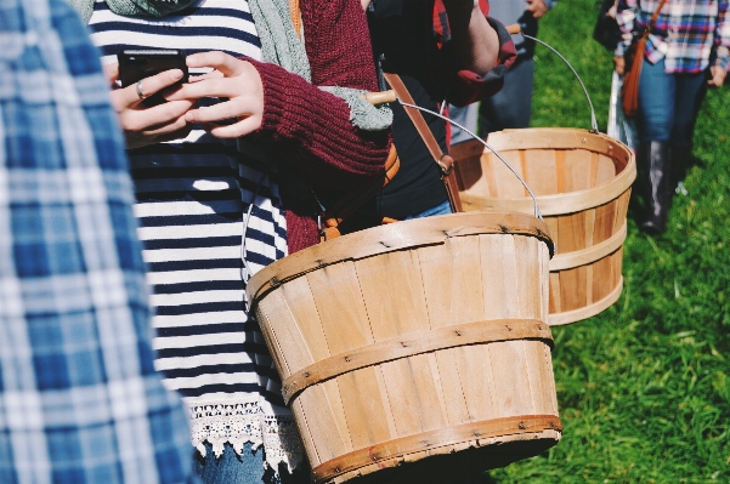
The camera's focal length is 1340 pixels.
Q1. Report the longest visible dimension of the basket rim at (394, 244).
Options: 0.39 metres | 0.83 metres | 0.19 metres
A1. 0.39 metres

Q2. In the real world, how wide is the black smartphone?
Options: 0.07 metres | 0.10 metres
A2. 0.07 metres

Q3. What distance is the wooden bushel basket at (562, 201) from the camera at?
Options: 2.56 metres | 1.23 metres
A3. 2.56 metres

